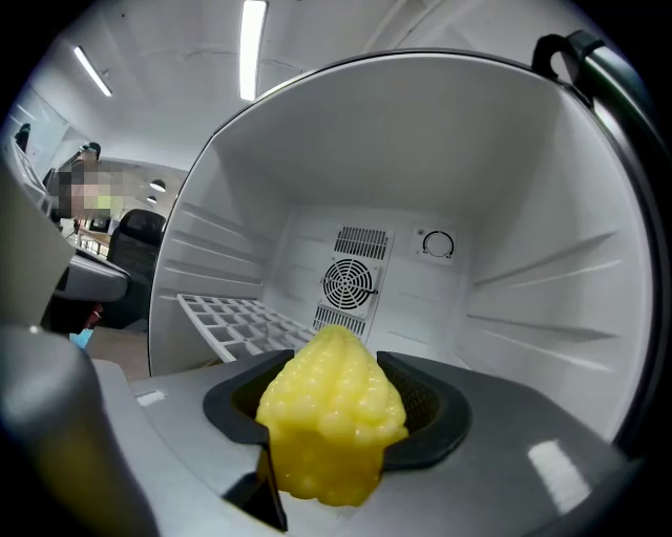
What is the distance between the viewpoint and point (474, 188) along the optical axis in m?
0.13

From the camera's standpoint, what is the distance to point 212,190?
0.608 feet

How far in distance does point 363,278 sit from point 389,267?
0.139ft

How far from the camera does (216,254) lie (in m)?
0.22

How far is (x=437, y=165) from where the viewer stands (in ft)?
0.42

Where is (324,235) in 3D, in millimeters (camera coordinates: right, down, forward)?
(-22, -65, 294)

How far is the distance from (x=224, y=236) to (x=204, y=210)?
5.2 centimetres

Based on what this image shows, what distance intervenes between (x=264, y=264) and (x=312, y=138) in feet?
0.81

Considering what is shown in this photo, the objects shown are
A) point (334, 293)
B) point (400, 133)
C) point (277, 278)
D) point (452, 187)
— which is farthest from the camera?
point (277, 278)

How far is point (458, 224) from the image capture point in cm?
20.0

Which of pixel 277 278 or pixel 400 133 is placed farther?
pixel 277 278

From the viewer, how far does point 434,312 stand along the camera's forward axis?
19.9 centimetres

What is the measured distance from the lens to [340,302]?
25.3 centimetres

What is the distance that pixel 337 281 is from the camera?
262 mm

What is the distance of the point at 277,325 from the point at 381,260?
0.614 ft

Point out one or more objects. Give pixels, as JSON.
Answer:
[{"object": "corn", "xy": [331, 425]}]

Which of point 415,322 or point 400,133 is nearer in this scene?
point 400,133

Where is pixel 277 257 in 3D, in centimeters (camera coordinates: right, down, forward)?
(-12.7, -2.6, 32.8)
